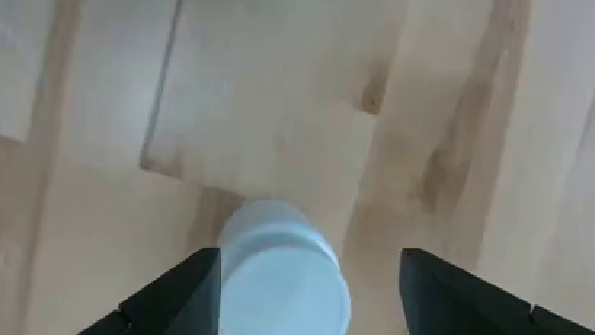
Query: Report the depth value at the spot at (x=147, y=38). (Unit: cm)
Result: approx. 18.2 centimeters
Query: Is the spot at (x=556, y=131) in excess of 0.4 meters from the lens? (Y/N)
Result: N
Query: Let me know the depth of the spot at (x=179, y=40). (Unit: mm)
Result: approx. 184 millimeters
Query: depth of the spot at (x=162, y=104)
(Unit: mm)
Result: approx. 185 millimeters
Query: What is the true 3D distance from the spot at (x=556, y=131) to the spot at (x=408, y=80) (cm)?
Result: approx. 6.9 centimeters
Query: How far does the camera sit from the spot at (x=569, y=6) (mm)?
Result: approx. 206 millimeters
